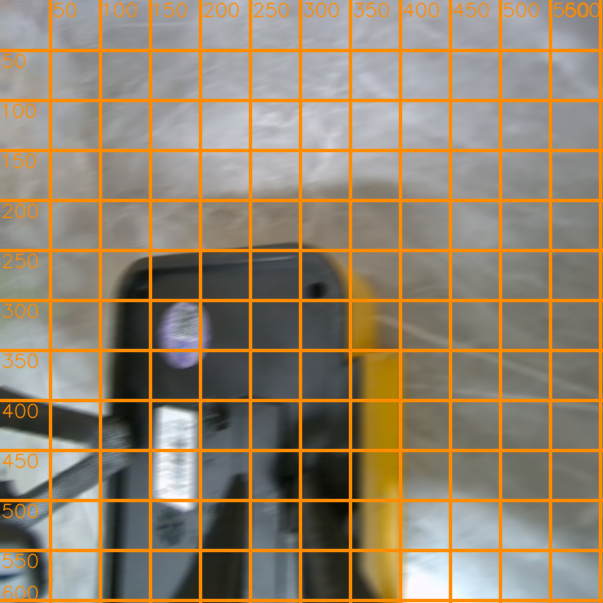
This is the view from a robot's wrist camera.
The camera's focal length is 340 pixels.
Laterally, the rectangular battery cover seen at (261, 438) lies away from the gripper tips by 0.3 cm to the left.
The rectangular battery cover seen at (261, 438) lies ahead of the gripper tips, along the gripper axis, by 1.2 cm.
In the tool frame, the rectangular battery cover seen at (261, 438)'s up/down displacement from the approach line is 0.7 cm up.
